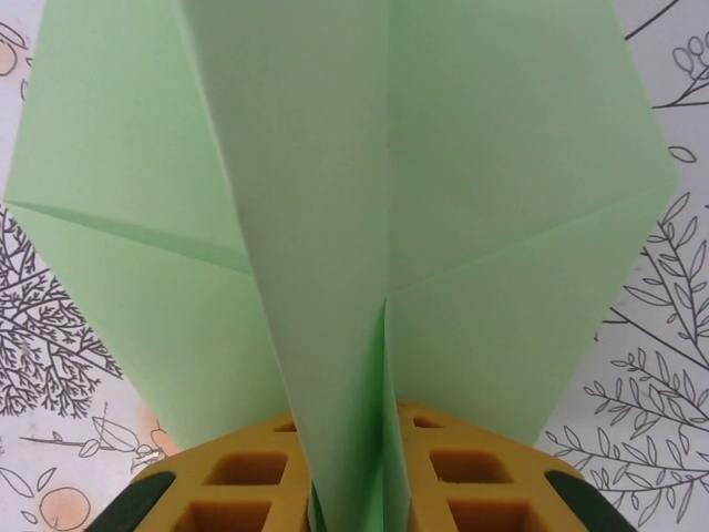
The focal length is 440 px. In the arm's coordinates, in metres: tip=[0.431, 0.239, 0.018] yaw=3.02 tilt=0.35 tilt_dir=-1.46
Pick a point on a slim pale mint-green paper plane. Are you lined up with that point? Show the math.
Slim pale mint-green paper plane: at (296, 202)
Going straight down, the gripper lands at: (358, 424)
Gap right in the image ≈ -0.007 m
Gap up in the image ≈ 0.047 m
Image right, in the arm's axes = (cos(yaw), sin(yaw)) = (cos(3.02), sin(3.02)) = (-0.993, 0.121)
Image up, in the arm's axes = (-sin(yaw), cos(yaw)) = (-0.121, -0.993)
Move = gap right × image right + gap up × image up = -0.007 × (-0.993, 0.121) + 0.047 × (-0.121, -0.993) = (0.001, -0.048) m
Target = tip + move = (0.431, 0.239) + (0.001, -0.048) = (0.432, 0.191) m
Length of the move = √(0.001² + (-0.048)²) = 0.048 m
Lined up (within 0.02 m)? 0.048 ≥ 0.02, so no
